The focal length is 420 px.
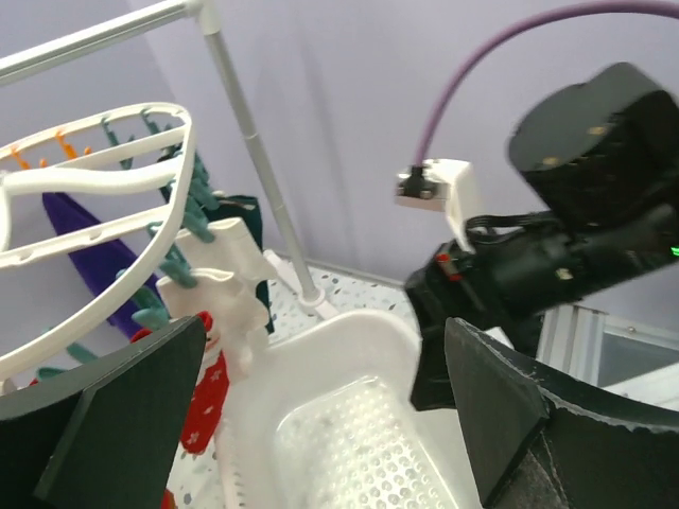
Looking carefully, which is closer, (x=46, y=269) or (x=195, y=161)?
(x=195, y=161)

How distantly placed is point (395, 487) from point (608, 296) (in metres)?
0.456

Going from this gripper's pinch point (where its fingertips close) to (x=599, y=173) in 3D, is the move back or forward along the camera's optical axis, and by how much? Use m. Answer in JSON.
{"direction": "forward", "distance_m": 0.048}

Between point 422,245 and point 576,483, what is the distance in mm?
731

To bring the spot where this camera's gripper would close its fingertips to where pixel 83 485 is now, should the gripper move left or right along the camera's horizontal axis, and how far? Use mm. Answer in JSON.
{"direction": "left", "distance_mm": 43}

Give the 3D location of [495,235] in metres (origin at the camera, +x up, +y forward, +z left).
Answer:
(0.015, 0.280, -0.101)

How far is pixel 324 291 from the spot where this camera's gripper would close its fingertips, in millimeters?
673

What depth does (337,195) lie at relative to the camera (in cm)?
80.2

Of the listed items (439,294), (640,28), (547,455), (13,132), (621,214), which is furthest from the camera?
(13,132)

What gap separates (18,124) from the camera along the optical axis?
60.5 centimetres

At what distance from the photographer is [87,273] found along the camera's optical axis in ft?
2.152

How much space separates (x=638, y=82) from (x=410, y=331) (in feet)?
1.417

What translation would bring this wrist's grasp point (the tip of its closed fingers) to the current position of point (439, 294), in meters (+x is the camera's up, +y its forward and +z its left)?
(0.002, 0.111, -0.067)

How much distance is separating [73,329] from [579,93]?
1.085 feet

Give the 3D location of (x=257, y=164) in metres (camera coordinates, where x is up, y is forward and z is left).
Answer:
(0.133, 0.591, 0.127)

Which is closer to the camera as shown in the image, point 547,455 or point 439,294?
point 547,455

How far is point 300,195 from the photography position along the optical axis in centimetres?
85.4

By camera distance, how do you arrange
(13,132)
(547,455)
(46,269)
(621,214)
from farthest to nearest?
(46,269) → (13,132) → (621,214) → (547,455)

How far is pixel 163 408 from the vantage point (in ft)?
0.371

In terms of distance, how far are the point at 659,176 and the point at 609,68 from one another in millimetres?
57

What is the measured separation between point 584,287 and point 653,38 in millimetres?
352

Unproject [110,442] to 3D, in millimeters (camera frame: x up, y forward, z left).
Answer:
(-40, 88, 51)

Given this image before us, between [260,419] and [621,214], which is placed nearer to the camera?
[621,214]

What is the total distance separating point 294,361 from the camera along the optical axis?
24.55 inches

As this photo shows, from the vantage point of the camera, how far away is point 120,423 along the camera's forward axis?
0.091m

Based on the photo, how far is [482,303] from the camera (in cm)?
26.5

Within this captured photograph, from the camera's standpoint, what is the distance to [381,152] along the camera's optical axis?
68.3 cm
